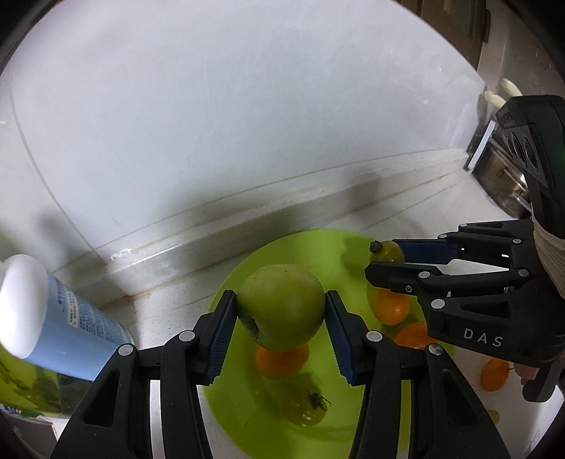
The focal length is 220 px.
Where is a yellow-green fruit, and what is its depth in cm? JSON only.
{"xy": [281, 302], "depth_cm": 9.5}
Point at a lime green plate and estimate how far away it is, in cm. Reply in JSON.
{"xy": [244, 400], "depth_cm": 12.1}
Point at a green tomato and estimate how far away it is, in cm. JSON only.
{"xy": [387, 250], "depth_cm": 14.1}
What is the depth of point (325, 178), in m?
0.21
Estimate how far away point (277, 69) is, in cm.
10.7
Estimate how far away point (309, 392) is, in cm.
11.8
